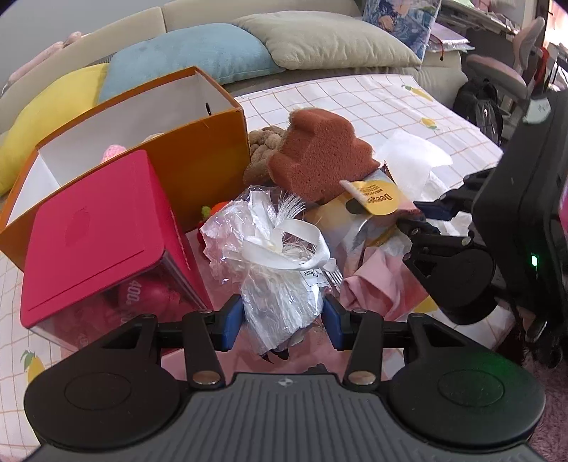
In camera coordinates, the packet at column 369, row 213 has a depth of 20 cm.
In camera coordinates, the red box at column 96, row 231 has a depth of 13 cm.
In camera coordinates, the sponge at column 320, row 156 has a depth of 20 cm.
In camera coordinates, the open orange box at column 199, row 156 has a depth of 22 cm.
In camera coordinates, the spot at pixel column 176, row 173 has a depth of 22 cm.
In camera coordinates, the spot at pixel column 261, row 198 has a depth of 16 cm.
